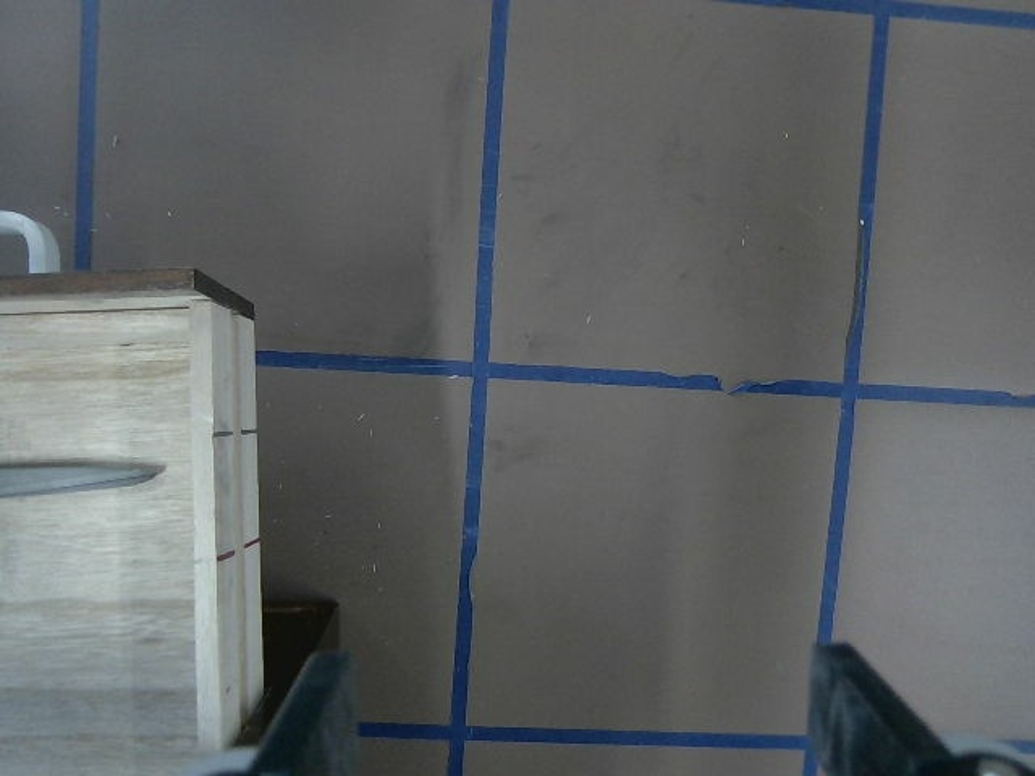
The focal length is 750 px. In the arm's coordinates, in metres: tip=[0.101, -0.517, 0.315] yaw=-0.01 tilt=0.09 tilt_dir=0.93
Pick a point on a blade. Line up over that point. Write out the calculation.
Blade: pixel (20, 477)
Going straight down, the gripper lands at: (517, 468)
Error right in the picture ~ -0.234 m
Error up in the picture ~ 0.020 m
Picture right, in the arm's axes = (cos(yaw), sin(yaw)) = (cos(-0.01), sin(-0.01)) = (1.000, -0.010)
Picture up, in the arm's axes = (-sin(yaw), cos(yaw)) = (0.010, 1.000)
Move = error right * picture right + error up * picture up = -0.234 * (1.000, -0.010) + 0.020 * (0.010, 1.000) = (-0.234, 0.022) m
Goal = tip + move = (0.101, -0.517) + (-0.234, 0.022) = (-0.133, -0.495) m
Distance to move = sqrt((-0.234)**2 + 0.022**2) = 0.235 m
Lined up already (within 0.02 m)? 0.235 >= 0.02, so no
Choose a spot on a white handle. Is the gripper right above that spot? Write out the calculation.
White handle: pixel (44, 259)
Going straight down, the gripper lands at: (517, 468)
Error right in the picture ~ -0.207 m
Error up in the picture ~ 0.116 m
Picture right, in the arm's axes = (cos(yaw), sin(yaw)) = (cos(-0.01), sin(-0.01)) = (1.000, -0.010)
Picture up, in the arm's axes = (-sin(yaw), cos(yaw)) = (0.010, 1.000)
Move = error right * picture right + error up * picture up = -0.207 * (1.000, -0.010) + 0.116 * (0.010, 1.000) = (-0.206, 0.118) m
Goal = tip + move = (0.101, -0.517) + (-0.206, 0.118) = (-0.105, -0.399) m
Distance to move = sqrt((-0.206)**2 + 0.118**2) = 0.237 m
Lined up (within 0.02 m)? 0.237 >= 0.02, so no
